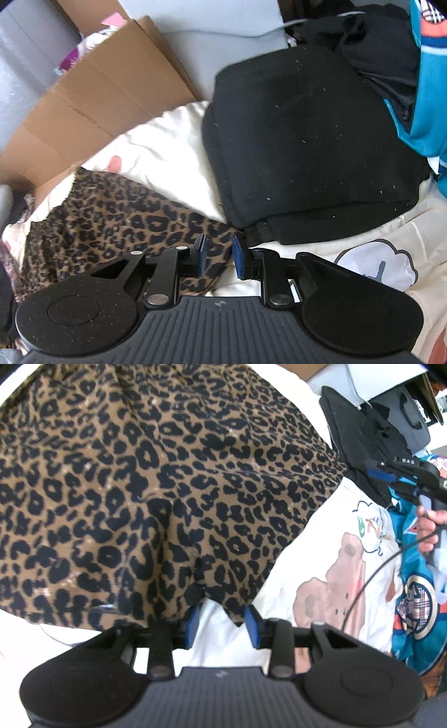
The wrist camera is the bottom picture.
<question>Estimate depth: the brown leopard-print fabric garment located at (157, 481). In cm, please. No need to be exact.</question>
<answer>about 18 centimeters</answer>
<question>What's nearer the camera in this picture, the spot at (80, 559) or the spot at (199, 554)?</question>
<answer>the spot at (80, 559)</answer>
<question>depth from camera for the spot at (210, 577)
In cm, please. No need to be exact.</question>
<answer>about 19 centimeters</answer>
